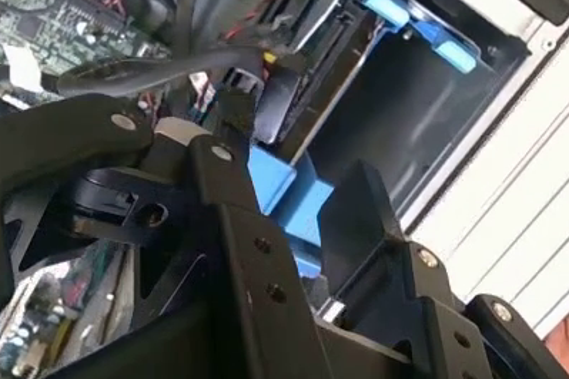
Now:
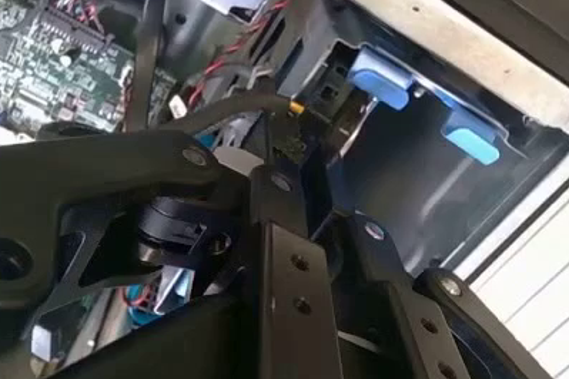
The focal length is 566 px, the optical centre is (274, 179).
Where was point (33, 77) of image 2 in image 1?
[57, 57]
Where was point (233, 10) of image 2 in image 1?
out of view
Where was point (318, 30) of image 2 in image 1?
out of view
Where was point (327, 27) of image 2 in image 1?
out of view
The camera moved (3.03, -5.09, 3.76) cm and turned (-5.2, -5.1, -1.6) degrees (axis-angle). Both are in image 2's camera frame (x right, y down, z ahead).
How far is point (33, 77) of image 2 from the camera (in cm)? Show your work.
In image 1: (57, 57)
Lens distortion: small
Without the rotation = (57, 57) rotated by (5.2, 5.1, 1.6) degrees = (113, 1)
Parallax in x = 113 - 33 = 80 px
Pixels from centre = 113 - 274 = -161 px
Depth = (focal length × move right - pixels from centre × move ahead) / parallax = (566 × 3.03 - (-161) × 3.76) / 80 = (1714.98 - (-605.36)) / 80 = 2320.34 / 80 = 29.0 cm
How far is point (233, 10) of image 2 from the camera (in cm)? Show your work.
In image 1: out of view, so can't triangulate
Depth by eye ≈ 19.6 cm
